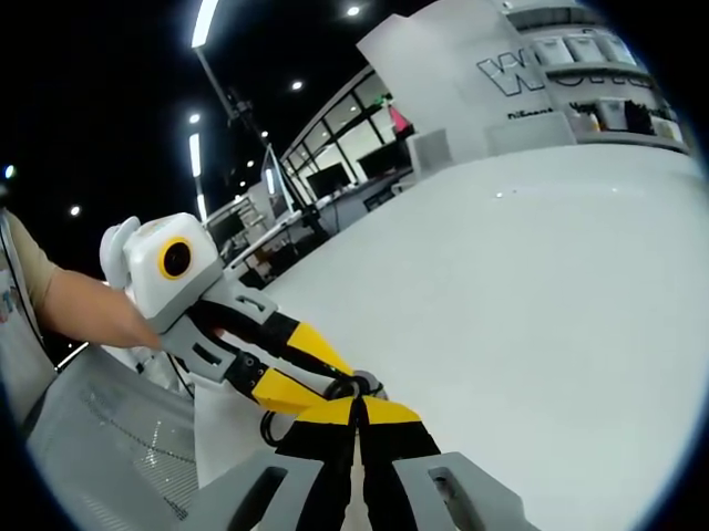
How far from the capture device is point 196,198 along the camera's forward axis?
3.284m

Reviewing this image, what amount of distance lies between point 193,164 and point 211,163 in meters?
0.678

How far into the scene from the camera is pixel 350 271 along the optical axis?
0.370 m

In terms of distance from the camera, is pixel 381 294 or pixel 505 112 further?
pixel 505 112

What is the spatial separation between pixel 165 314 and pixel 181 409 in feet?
0.714

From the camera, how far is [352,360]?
18.9 centimetres

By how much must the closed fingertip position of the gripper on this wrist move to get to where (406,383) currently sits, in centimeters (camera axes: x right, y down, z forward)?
(2.8, 0.4, 1.7)

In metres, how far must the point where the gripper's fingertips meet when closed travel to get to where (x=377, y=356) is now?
0.054

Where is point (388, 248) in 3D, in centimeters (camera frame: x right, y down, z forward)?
(5.2, -5.7, 38.2)

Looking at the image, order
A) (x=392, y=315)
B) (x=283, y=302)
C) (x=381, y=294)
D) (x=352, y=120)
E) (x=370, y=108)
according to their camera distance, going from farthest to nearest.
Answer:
(x=352, y=120)
(x=370, y=108)
(x=283, y=302)
(x=381, y=294)
(x=392, y=315)

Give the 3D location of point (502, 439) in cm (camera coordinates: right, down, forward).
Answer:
(7.0, 7.6, 7.9)

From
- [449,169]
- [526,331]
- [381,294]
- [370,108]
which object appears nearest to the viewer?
[526,331]

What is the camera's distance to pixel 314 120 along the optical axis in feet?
9.932

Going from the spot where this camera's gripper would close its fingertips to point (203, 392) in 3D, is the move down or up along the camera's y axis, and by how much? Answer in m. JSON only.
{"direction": "down", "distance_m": 0.090}

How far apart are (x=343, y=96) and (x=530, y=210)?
3608mm

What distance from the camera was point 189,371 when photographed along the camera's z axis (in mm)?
114

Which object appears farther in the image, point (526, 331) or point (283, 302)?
point (283, 302)

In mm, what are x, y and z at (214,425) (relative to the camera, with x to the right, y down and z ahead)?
(-150, 150, 180)

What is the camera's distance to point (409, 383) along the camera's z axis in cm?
14.1

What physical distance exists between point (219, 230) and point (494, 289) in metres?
3.327

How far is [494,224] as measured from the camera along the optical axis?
0.273 m

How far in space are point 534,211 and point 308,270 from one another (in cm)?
43.3

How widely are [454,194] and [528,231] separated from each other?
12.38 inches

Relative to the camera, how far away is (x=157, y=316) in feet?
0.362

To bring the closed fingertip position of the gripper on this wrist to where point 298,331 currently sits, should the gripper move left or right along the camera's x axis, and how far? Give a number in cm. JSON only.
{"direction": "left", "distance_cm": 4.2}

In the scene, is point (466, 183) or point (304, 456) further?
point (466, 183)

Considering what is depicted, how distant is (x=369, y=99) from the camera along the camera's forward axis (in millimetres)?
2509
